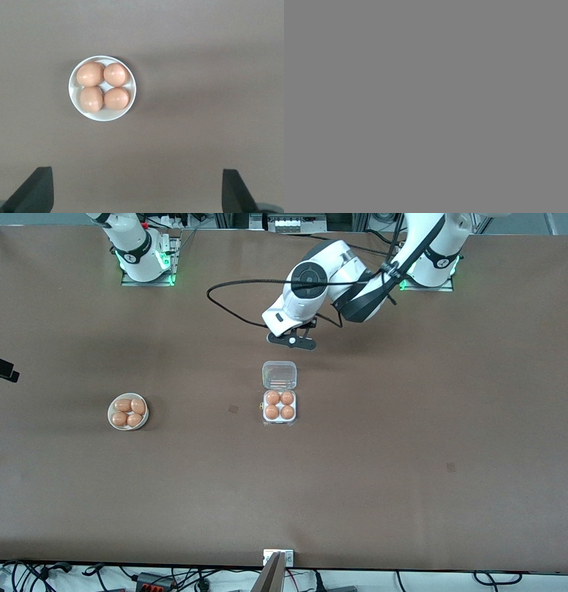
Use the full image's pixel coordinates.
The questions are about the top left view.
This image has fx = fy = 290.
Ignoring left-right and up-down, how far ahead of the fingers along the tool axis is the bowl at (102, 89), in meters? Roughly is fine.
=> 0.37 meters
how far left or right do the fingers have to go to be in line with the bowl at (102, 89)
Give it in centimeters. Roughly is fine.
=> left: 9 centimeters
